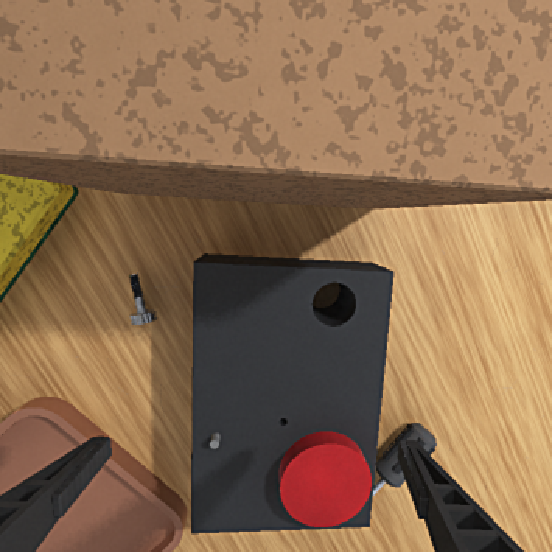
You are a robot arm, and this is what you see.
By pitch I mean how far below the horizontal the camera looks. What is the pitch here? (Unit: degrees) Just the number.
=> 82
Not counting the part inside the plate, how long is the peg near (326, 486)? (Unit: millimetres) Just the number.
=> 14
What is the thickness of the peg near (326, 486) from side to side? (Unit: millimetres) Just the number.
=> 49
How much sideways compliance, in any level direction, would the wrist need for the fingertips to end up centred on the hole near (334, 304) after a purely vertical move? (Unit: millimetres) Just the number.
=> 52
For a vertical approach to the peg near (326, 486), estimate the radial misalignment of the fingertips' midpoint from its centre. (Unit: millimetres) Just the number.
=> 73
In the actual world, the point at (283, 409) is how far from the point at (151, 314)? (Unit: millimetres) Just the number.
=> 94
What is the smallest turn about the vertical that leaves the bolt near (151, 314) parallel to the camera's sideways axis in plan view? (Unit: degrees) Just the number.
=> 80
